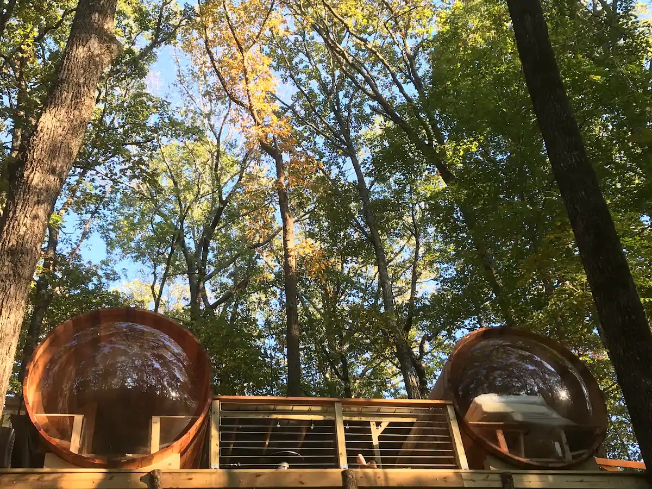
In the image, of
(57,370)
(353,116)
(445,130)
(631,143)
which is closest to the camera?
(57,370)

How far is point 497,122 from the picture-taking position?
10.5 metres

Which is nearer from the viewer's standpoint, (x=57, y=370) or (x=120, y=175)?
(x=57, y=370)

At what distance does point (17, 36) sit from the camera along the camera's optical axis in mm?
11461

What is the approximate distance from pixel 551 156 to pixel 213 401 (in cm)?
465

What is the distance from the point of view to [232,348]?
43.8 ft

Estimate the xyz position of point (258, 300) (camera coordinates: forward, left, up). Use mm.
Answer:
(17391, 2535, -2087)

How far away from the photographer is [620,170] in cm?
913

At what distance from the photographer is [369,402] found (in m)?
5.49

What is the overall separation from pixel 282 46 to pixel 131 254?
393 inches

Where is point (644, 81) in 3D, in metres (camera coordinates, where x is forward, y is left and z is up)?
(9.17, -6.29, 3.23)

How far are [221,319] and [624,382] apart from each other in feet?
37.5

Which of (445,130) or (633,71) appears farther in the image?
(445,130)

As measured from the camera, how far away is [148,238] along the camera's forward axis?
18.0 m

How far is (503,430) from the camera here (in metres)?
5.50

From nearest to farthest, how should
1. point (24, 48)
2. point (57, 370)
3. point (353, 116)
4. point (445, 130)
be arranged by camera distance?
point (57, 370) → point (24, 48) → point (445, 130) → point (353, 116)

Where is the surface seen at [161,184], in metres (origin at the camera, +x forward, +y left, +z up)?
(16.62, 5.91, 2.15)

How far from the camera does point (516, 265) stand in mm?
10227

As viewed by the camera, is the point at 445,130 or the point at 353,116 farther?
the point at 353,116

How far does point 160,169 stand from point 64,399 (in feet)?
45.3

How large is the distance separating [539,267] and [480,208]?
2.62 metres

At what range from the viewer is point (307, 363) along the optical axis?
1680cm

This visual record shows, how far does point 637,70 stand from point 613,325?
7.59m
